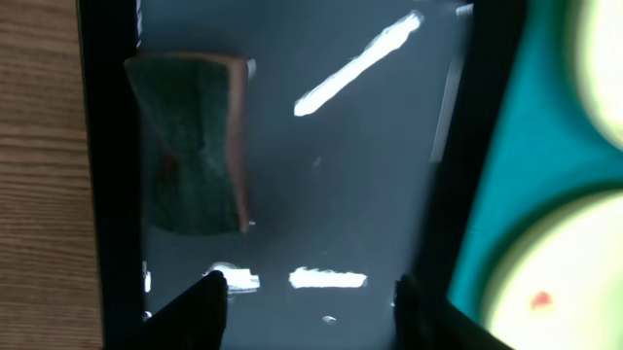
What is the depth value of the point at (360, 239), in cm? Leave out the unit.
20.4
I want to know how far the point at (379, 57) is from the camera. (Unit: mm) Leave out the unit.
171
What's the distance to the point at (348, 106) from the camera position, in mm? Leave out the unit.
178
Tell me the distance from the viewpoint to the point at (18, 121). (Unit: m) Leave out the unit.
0.167
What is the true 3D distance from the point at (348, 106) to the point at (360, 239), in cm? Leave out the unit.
8.5
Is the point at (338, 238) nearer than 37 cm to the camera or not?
Yes
